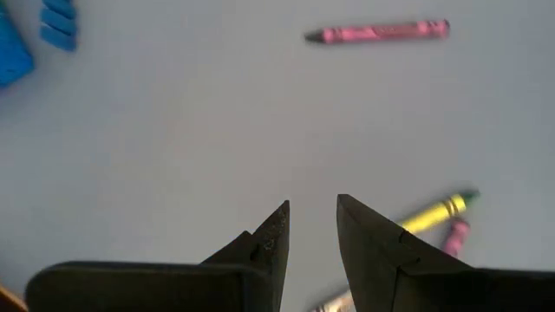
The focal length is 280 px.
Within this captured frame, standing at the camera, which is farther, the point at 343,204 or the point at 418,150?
the point at 418,150

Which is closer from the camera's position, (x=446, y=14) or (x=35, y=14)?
(x=446, y=14)

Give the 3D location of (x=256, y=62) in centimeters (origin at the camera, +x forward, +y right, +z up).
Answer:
(19.8, -1.7, 6.8)

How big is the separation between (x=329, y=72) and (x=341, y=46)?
1.9 centimetres

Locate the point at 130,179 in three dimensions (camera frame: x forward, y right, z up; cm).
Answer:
(20.7, -11.1, -1.6)

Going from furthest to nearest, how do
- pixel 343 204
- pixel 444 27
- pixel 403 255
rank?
pixel 444 27 > pixel 343 204 > pixel 403 255

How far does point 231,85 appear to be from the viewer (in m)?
0.200

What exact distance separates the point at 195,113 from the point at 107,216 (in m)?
0.103

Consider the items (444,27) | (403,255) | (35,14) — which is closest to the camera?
(403,255)

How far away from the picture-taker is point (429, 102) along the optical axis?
0.190 metres

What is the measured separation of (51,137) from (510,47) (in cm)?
33.3

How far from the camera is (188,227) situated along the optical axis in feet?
0.673

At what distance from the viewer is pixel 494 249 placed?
0.621ft

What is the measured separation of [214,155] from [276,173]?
0.046 metres

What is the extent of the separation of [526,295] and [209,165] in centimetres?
18.7

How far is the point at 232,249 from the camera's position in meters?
0.064

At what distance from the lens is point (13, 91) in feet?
0.698

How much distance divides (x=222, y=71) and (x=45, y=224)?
0.179 m

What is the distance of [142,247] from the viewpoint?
0.683 ft

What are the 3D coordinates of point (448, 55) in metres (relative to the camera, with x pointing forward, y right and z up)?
(0.188, 0.114, 0.070)

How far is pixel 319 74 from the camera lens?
195mm

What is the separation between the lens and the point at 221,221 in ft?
0.666

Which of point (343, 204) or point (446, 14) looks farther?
point (446, 14)
